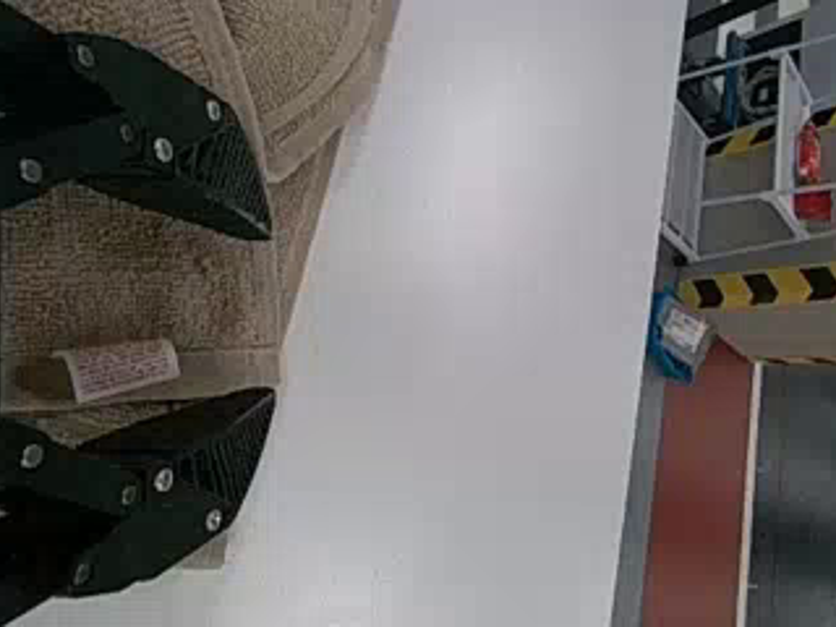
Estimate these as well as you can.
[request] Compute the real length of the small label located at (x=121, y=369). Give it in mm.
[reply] About 32 millimetres.
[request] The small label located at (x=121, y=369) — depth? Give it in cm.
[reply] About 17.4 centimetres.
